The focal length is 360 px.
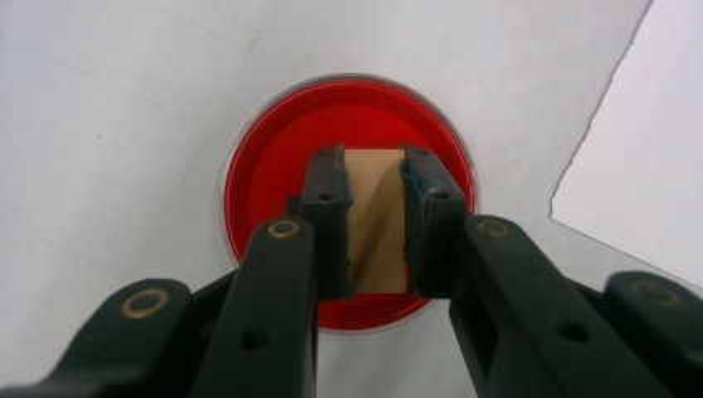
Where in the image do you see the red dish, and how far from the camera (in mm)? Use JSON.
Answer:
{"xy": [274, 166], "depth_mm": 109}

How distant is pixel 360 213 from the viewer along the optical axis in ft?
0.302

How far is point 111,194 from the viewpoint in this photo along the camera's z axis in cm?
12.4

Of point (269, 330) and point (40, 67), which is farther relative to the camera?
point (40, 67)

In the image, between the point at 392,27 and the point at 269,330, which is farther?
the point at 392,27

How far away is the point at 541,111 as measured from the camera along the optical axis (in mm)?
119

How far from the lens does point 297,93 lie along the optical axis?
10.7 centimetres

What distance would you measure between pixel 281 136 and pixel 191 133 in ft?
0.118

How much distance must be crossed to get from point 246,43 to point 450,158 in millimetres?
78

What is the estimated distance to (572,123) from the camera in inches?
4.66

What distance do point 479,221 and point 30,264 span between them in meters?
0.149

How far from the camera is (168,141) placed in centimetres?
12.3

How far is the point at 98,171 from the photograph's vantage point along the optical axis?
0.124 m

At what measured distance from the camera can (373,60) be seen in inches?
4.72

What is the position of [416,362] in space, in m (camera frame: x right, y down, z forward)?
(0.023, 0.056, 0.122)

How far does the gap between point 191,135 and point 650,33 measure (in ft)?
0.512

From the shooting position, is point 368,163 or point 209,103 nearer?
point 368,163

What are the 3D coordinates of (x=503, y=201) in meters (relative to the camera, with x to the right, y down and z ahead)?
(0.051, 0.001, 0.120)
